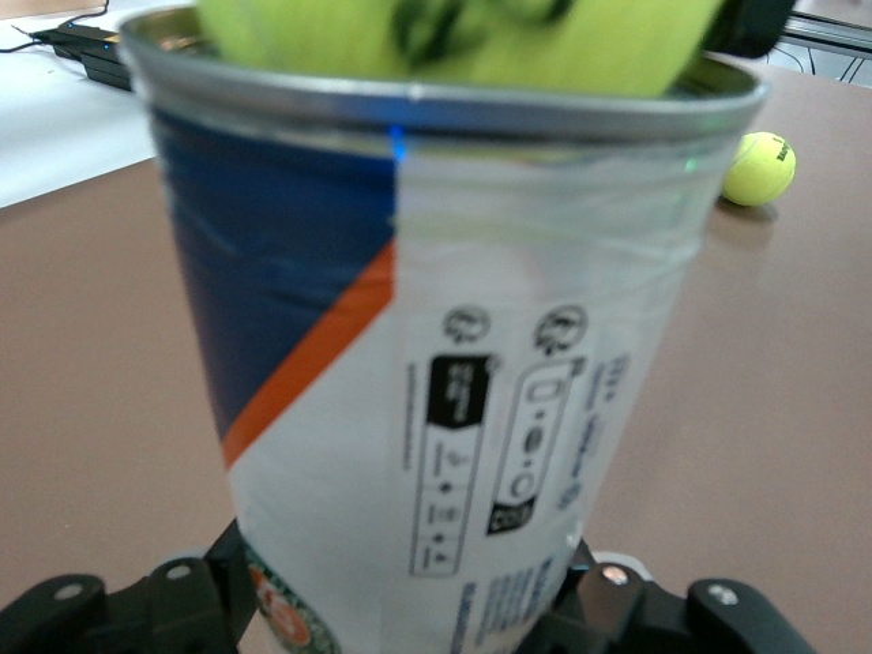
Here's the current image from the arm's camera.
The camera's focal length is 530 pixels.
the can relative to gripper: right 1 cm, then up 7 cm, then back 9 cm
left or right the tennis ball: right
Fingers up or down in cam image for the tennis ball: up
